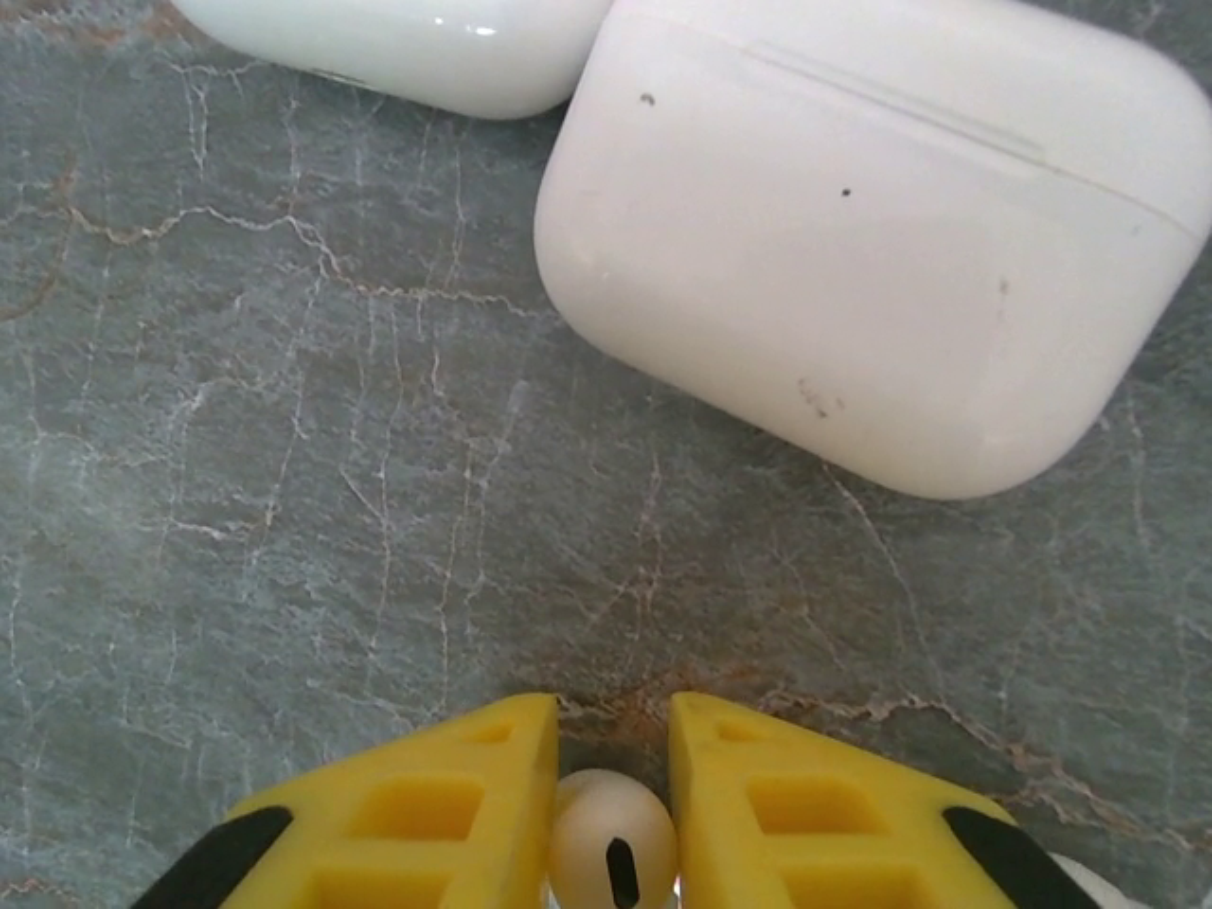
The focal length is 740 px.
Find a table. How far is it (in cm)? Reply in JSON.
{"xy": [285, 415], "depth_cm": 10.3}
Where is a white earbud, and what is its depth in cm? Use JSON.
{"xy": [614, 837], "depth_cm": 7.8}
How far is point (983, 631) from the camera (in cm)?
8.5
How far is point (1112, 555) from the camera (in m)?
0.08
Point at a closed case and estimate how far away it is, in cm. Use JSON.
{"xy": [873, 247], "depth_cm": 6.5}
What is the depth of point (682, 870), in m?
0.08
